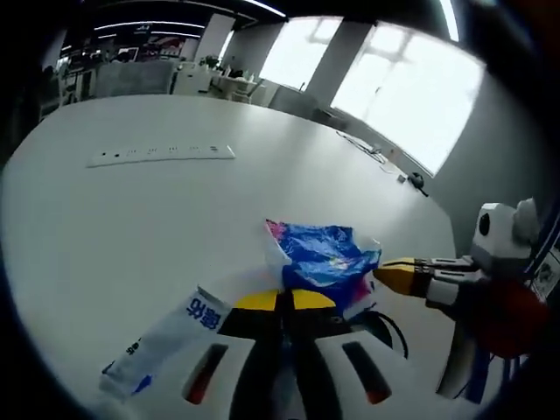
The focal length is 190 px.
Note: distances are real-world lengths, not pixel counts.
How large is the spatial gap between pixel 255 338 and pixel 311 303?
0.038 meters

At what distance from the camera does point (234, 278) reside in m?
0.165

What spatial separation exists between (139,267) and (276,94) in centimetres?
209.1

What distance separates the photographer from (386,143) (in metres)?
1.942

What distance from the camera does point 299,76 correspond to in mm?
2834

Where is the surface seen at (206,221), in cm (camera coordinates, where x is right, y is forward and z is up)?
(-9.3, 20.4, -1.5)

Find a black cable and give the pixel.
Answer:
(402, 338)

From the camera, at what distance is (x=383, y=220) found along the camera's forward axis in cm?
40.6

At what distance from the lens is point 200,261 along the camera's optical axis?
16.3 centimetres

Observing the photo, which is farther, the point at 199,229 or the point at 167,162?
the point at 167,162

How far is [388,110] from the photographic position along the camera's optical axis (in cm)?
185.2

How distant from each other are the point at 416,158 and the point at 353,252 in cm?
223.8

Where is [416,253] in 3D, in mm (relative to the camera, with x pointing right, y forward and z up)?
(317, 354, -107)

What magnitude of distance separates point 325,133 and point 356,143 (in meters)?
0.427

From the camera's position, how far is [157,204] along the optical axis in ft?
0.615

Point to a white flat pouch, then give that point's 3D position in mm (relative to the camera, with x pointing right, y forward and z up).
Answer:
(171, 337), at (-84, 91, -95)

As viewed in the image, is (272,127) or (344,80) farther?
(344,80)

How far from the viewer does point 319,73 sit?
240.3 centimetres

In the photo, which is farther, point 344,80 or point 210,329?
point 344,80
